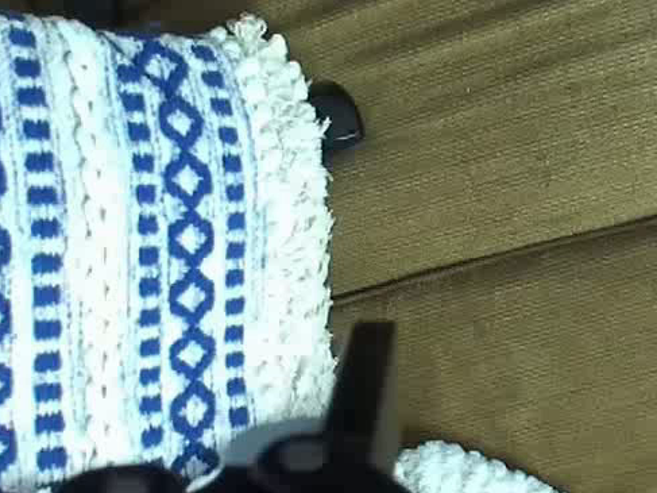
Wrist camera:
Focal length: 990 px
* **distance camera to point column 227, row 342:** 29.6 in
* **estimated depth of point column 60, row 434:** 26.2 in
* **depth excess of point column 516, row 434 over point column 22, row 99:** 5.4 in
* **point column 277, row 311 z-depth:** 30.7 in
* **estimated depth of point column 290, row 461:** 4.5 in
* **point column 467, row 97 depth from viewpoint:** 30.4 in
